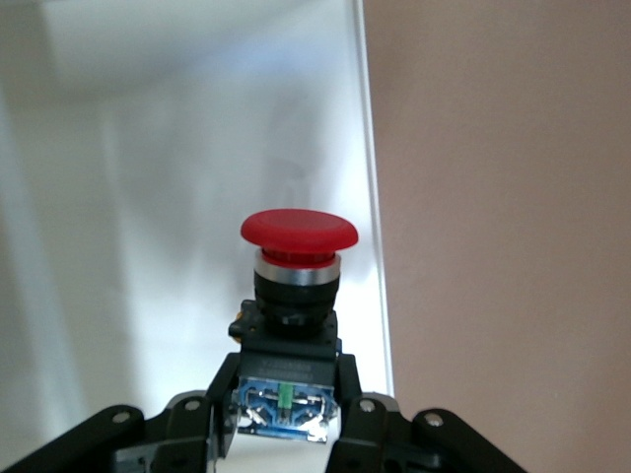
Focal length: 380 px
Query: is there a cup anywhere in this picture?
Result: no, there's no cup
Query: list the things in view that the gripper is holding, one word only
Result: button
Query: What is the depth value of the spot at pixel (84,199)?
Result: 7.7 inches
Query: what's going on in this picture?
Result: a black gripper is holding a red mushroom-shaped push button with a clear and blue base, with a shiny white surface and a plain brownish area behind it.
